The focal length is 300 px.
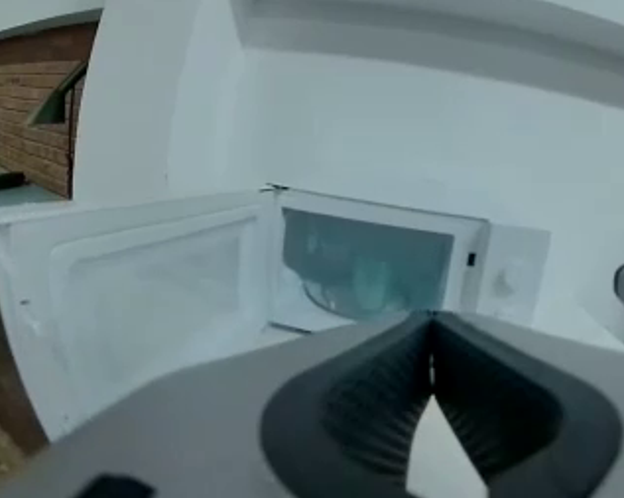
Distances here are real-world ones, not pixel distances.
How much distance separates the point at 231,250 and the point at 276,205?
4.15 inches

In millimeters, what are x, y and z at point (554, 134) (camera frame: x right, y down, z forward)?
(581, -262, 522)

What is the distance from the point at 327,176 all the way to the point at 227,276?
15.89 inches

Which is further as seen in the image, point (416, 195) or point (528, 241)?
point (416, 195)

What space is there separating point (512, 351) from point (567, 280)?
2.668 feet

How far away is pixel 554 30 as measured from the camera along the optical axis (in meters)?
0.41

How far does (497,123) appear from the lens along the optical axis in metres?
0.57

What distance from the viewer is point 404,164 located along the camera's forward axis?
0.68 meters

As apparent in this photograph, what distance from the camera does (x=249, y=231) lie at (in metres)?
0.46

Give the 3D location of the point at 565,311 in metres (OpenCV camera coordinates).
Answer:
(0.616, 0.208, 0.590)

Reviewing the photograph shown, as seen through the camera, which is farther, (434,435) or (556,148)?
(556,148)

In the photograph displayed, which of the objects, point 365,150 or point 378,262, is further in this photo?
point 365,150

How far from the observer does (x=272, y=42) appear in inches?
28.00

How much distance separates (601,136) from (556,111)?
0.15 m

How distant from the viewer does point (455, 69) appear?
568mm

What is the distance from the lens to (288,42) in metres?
0.70

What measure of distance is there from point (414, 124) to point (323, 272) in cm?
41.1

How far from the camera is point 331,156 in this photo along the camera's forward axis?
0.73 metres

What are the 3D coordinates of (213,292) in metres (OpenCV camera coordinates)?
(-0.130, 0.058, 0.427)

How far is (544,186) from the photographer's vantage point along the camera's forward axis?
22.37 inches

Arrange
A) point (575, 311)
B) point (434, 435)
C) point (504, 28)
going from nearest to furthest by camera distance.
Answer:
1. point (434, 435)
2. point (504, 28)
3. point (575, 311)

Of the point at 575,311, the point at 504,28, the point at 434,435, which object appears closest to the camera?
the point at 434,435

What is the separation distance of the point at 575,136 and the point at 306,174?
71.8 centimetres
